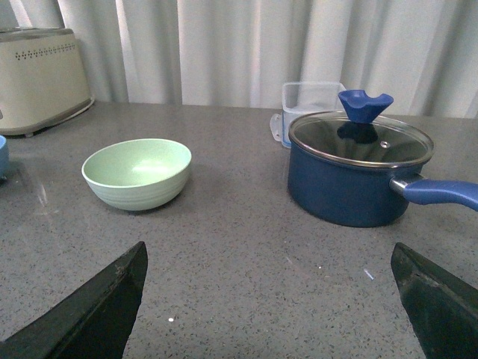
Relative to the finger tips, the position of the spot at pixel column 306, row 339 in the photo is lower.
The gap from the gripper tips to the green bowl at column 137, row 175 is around 376 millimetres.
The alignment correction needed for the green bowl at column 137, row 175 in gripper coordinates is 160 millimetres left and 140 millimetres down.
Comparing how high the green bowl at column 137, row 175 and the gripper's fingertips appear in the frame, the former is higher.
